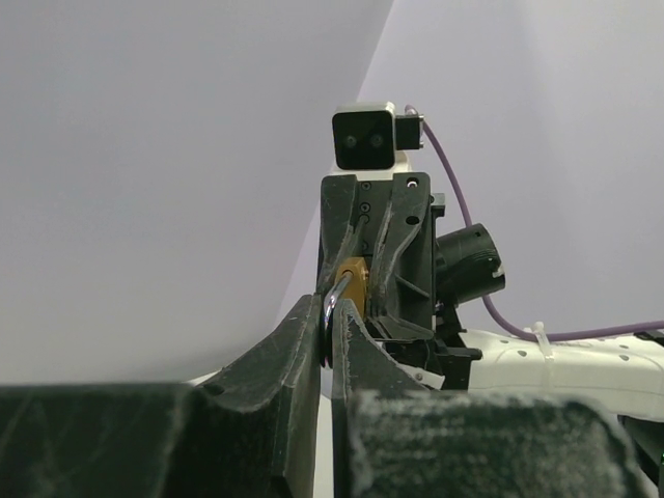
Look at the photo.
Operator: How far are the surface at column 352, row 391 and the surface at column 393, row 125 from each other in millimeters? No need to be exact. Format: JSON
Robot: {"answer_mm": 255}
Operator: how far away is the surface at column 510, row 140 from the camera in this shot
I need it in millimeters. No need to be exact. Format: JSON
Robot: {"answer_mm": 824}
Operator: how far apart the surface at column 565, row 109 and the surface at column 327, row 92
I need it in millimeters. No need to be exact. Format: JSON
Robot: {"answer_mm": 441}
Operator: At what distance from the camera does the surface at column 393, row 125 appear in millimeters? No need to be exact. Format: JSON
Robot: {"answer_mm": 302}
